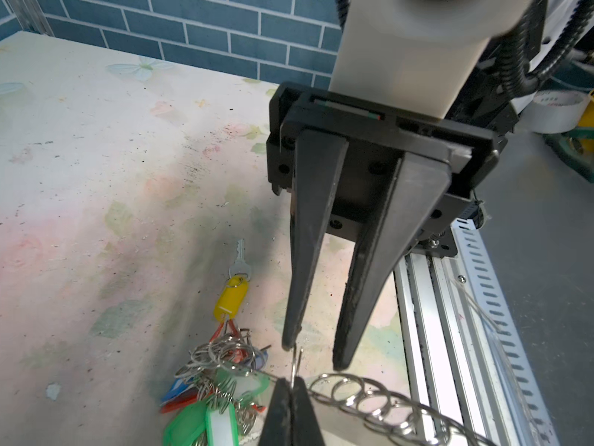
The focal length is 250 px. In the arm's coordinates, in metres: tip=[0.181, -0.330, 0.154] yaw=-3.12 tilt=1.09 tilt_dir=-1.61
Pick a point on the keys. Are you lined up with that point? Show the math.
Keys: pixel (231, 294)
Where the gripper would land if lowered vertically: (264, 415)
Gap right in the picture ≈ -0.039 m
Gap up in the picture ≈ 0.097 m
Picture right, in the arm's axes = (cos(yaw), sin(yaw)) = (cos(-3.12), sin(-3.12)) = (-1.000, -0.022)
Picture up, in the arm's axes = (-sin(yaw), cos(yaw)) = (0.022, -1.000)
Move = gap right × picture right + gap up × picture up = -0.039 × (-1.000, -0.022) + 0.097 × (0.022, -1.000) = (0.041, -0.096) m
Goal = tip + move = (0.181, -0.330) + (0.041, -0.096) = (0.222, -0.426) m
Distance to move = √(0.041² + (-0.096)²) = 0.104 m
Lined up (within 0.02 m)? 0.104 ≥ 0.02, so no
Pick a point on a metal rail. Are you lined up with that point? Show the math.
Metal rail: pixel (481, 308)
Where the gripper would land if lowered vertically: (264, 415)
Gap right in the picture ≈ 0.247 m
Gap up in the picture ≈ 0.097 m
Picture right, in the arm's axes = (cos(yaw), sin(yaw)) = (cos(-3.12), sin(-3.12)) = (-1.000, -0.022)
Picture up, in the arm's axes = (-sin(yaw), cos(yaw)) = (0.022, -1.000)
Move = gap right × picture right + gap up × picture up = 0.247 × (-1.000, -0.022) + 0.097 × (0.022, -1.000) = (-0.245, -0.102) m
Goal = tip + move = (0.181, -0.330) + (-0.245, -0.102) = (-0.064, -0.432) m
Distance to move = √((-0.245)² + (-0.102)²) = 0.265 m
Lined up (within 0.02 m)? 0.265 ≥ 0.02, so no
